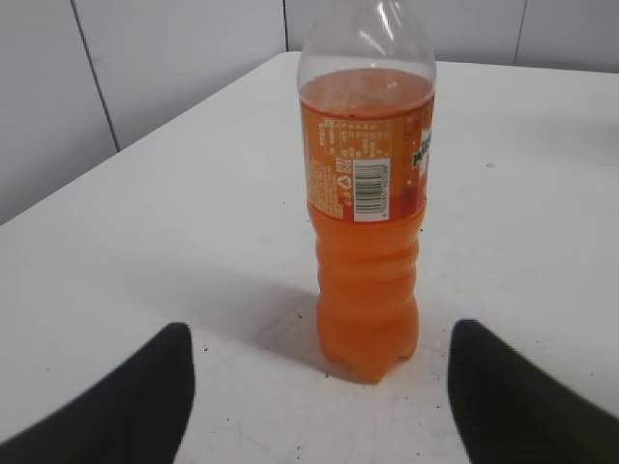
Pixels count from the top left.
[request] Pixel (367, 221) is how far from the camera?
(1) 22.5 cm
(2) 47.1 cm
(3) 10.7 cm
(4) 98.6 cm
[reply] (1)
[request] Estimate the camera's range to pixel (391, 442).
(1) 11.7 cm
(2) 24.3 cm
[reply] (2)
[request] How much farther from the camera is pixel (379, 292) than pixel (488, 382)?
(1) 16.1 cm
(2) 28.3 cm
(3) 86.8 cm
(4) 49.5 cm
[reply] (1)
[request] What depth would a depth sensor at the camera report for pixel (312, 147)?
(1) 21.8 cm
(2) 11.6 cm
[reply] (1)
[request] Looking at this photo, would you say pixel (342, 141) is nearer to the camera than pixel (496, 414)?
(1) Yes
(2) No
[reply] (2)
